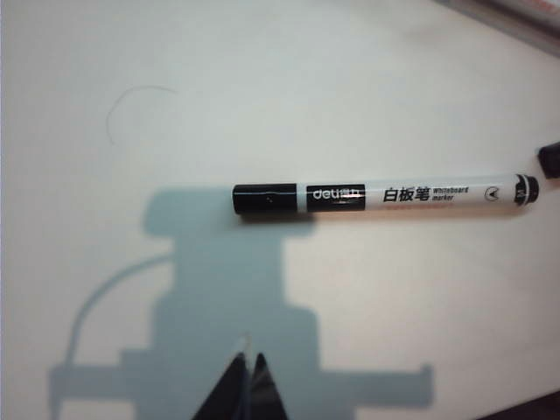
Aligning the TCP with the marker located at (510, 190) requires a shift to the right.
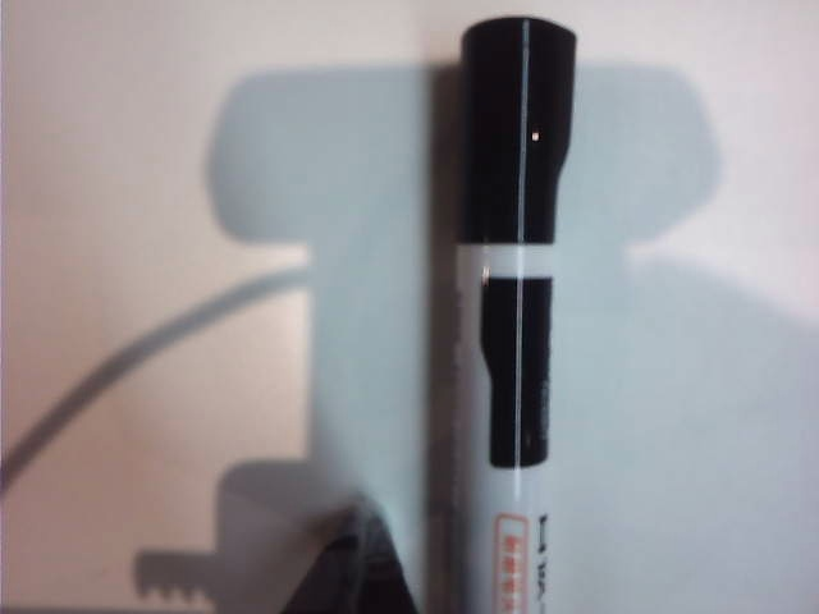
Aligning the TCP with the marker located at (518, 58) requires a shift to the right.
